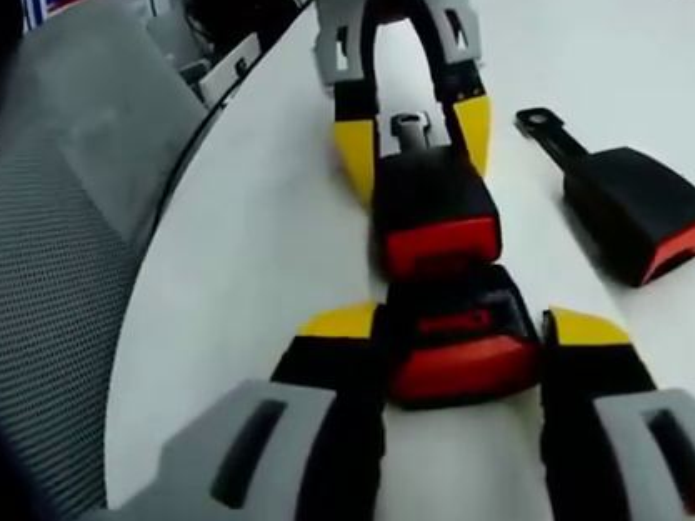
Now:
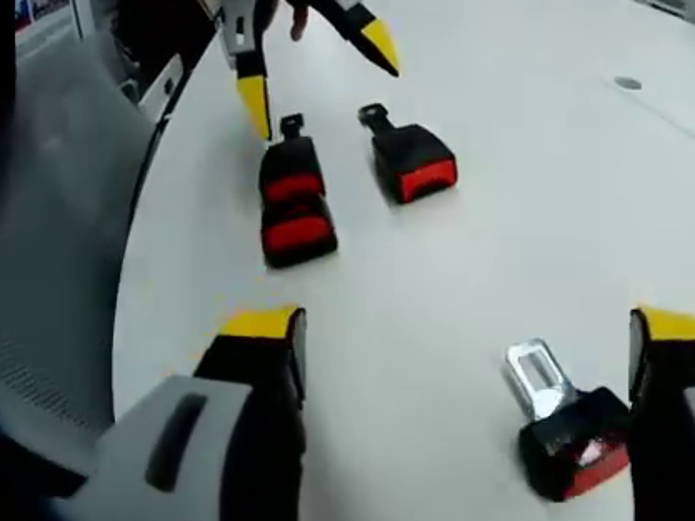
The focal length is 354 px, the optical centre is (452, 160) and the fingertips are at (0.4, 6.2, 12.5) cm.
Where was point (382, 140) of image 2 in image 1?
[587, 172]
